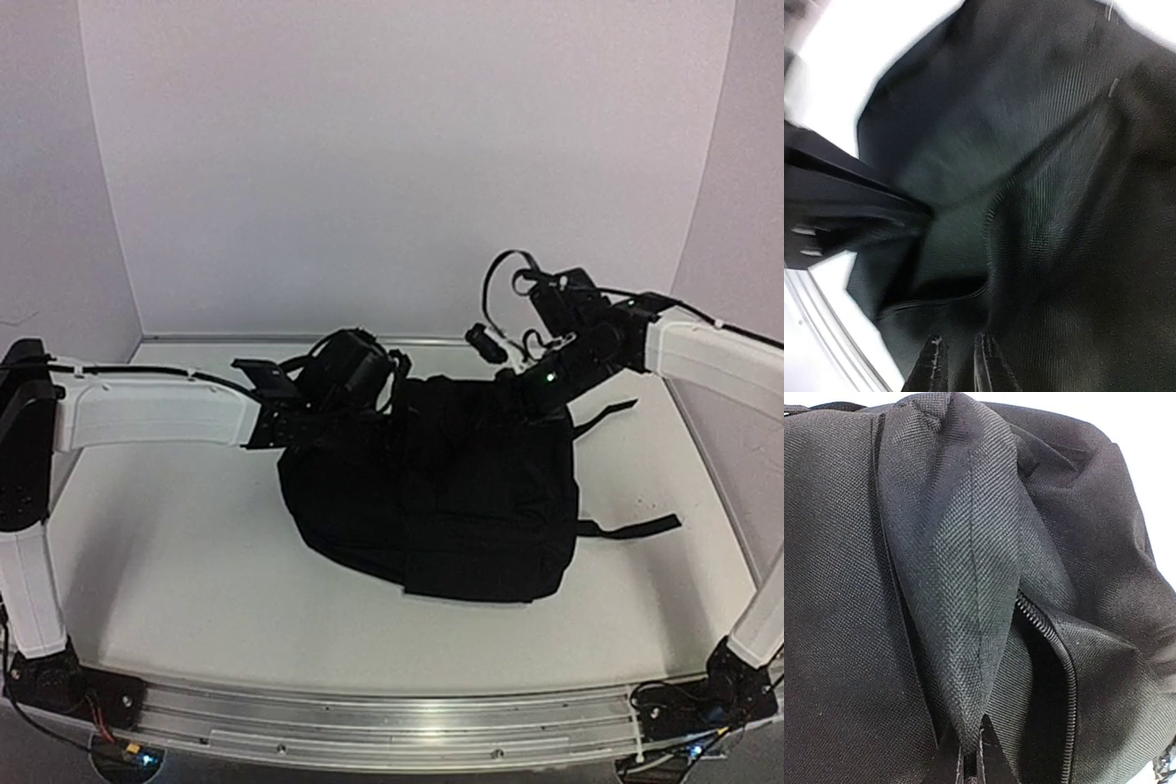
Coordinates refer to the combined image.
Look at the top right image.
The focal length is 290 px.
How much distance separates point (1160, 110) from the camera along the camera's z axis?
195 millimetres

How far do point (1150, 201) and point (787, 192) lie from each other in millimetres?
217

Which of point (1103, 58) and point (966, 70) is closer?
point (1103, 58)

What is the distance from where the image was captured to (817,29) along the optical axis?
0.497 meters

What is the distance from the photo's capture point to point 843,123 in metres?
0.403

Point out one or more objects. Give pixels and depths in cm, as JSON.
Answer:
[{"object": "student bag", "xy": [1106, 214], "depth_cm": 19.3}]

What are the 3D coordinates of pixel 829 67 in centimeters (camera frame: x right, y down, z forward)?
(-27.3, -23.7, 44.7)

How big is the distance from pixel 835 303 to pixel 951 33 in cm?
39.3

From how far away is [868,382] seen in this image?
0.324 metres

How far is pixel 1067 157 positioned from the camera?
0.683 feet

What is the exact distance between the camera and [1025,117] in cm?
23.1

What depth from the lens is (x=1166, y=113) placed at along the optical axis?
0.193 m

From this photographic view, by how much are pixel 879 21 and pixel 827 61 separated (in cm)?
13.7

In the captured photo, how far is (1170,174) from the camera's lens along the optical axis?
183mm

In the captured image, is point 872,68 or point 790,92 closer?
point 872,68

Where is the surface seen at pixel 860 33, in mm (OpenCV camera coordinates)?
(-203, -283, 421)

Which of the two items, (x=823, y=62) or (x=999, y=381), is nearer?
(x=999, y=381)

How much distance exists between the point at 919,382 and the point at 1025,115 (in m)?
0.210
